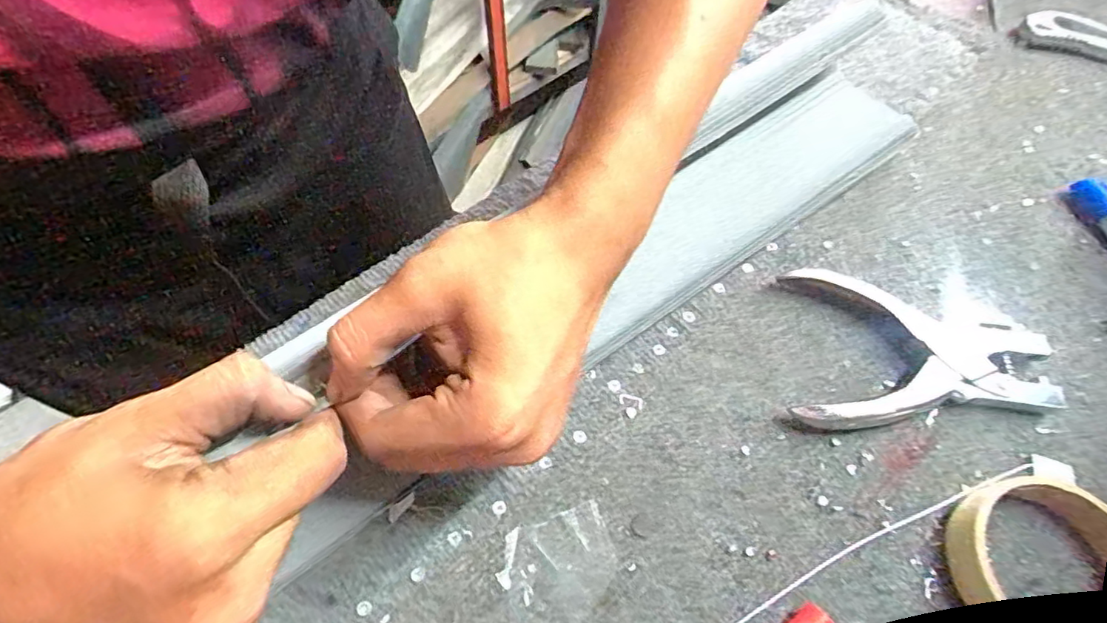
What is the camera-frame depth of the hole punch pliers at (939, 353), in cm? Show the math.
Edge pixels: (784, 412), (1064, 398)
Actual size across the view ~ 16.6 cm
Size in the image = sqrt((1064 - 784)**2 + (412 - 398)**2) = 280 px
Focal length ~ 580 px
Distance from the camera = focal length * actual size / size in the image = 580 * 16.6 / 280 = 34.4 cm
